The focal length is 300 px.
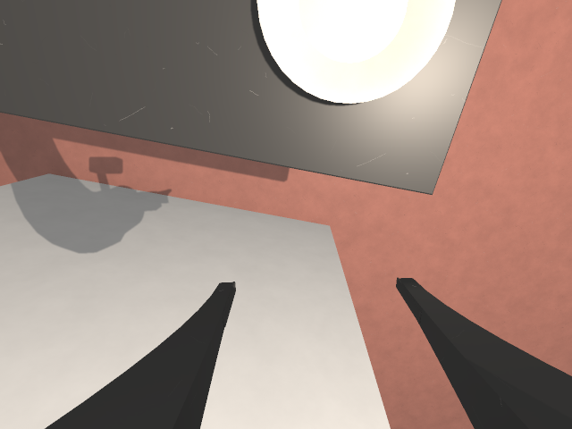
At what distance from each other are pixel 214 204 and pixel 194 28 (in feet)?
2.756

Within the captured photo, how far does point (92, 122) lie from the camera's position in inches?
15.28

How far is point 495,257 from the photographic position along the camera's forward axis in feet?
3.916

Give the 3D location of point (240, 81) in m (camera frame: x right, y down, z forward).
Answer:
(-0.055, -0.161, 0.367)

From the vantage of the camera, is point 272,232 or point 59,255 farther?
point 272,232

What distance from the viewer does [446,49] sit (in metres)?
0.350

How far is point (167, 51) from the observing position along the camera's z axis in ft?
1.177

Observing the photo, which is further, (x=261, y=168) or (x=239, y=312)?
(x=261, y=168)

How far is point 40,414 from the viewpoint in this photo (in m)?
0.358

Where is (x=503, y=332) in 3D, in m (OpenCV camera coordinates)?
(0.938, 0.510, 1.307)

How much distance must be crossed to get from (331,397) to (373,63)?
46.2cm

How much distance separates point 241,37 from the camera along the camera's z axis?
0.352 m

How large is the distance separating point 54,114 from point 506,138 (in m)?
1.252

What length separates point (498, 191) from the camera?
110.8 cm

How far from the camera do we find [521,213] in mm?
1132

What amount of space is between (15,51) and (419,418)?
1907mm
